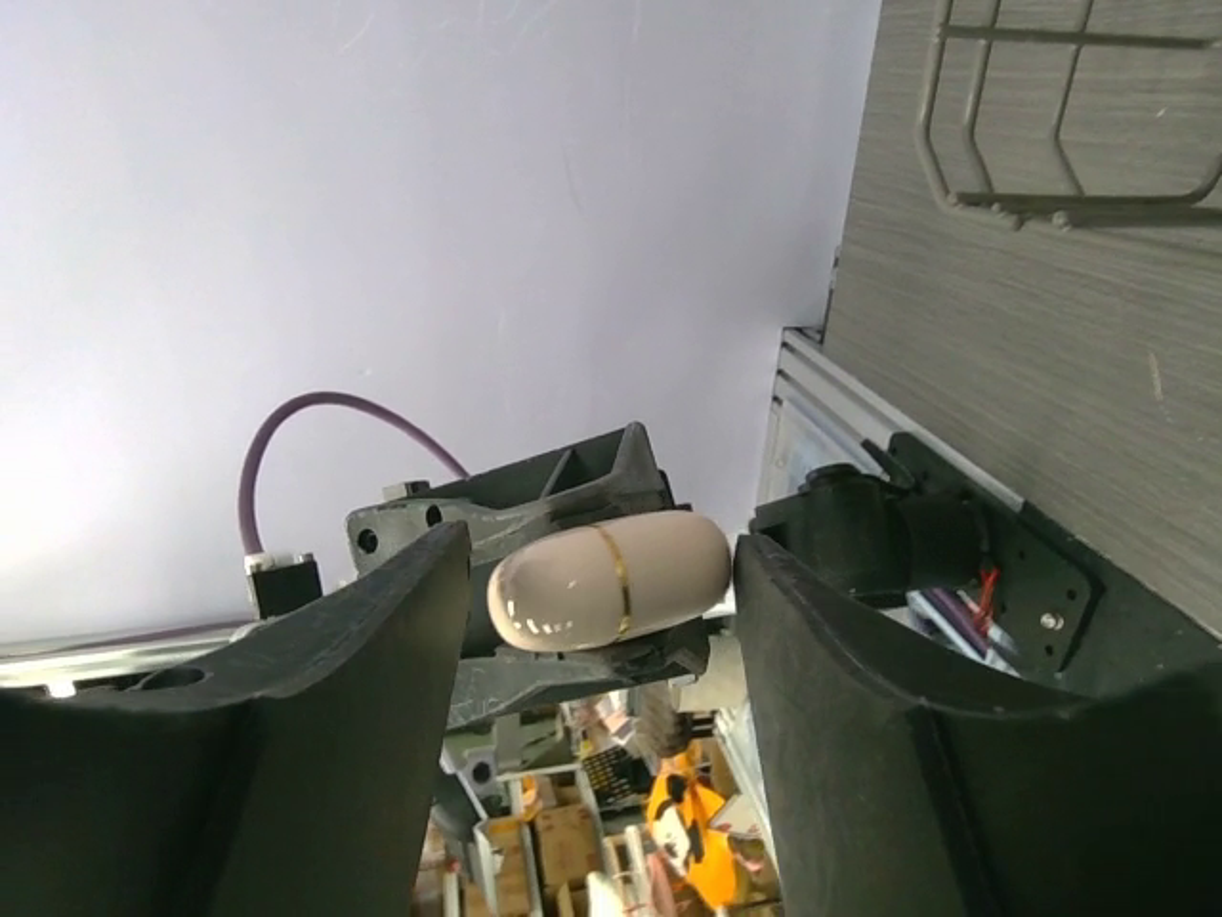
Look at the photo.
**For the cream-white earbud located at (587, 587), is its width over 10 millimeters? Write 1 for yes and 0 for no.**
1

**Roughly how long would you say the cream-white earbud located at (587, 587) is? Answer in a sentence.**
The physical length of the cream-white earbud located at (587, 587) comes to roughly 46 millimeters.

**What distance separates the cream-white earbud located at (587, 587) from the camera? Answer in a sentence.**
The distance from the camera to the cream-white earbud located at (587, 587) is 130 millimeters.

